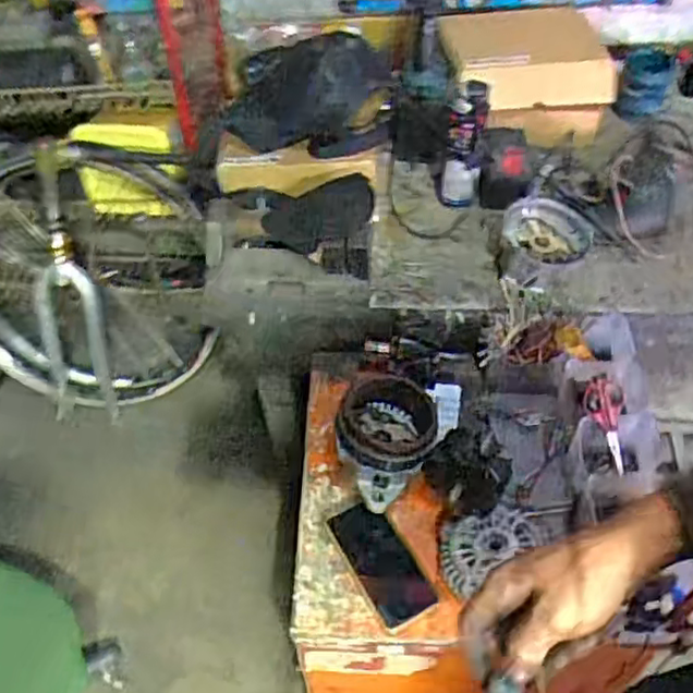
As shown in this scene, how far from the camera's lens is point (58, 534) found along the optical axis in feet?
5.12

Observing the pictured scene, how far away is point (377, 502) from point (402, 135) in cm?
68.7

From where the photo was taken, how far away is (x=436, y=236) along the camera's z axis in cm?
123.1

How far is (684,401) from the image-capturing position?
1394 mm

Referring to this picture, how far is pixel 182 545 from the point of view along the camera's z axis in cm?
144.5

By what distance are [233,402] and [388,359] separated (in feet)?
2.83

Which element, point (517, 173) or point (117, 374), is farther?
point (117, 374)

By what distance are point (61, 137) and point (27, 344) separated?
53.7 centimetres

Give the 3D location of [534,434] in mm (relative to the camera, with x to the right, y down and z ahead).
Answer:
(261, 122, 1012)

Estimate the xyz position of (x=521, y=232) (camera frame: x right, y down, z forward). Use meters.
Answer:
(0.281, -0.183, 1.169)

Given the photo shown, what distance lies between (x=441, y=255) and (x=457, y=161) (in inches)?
6.03

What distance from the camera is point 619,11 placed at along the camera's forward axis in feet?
4.69

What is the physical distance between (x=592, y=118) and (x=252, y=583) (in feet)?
3.55

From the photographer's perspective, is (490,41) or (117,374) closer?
(490,41)

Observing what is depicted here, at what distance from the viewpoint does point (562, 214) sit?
3.970 ft

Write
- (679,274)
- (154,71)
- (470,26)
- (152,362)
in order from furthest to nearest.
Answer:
(152,362) → (154,71) → (470,26) → (679,274)

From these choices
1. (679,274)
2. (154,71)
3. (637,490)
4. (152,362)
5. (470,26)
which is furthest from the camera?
(152,362)

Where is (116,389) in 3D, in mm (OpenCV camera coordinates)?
(-567, 106, 1790)

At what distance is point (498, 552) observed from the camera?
89.7cm

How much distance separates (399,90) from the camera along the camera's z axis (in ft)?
4.07

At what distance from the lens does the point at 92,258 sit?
191.3cm

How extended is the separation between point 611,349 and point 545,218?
24.2cm

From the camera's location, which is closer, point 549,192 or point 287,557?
point 549,192
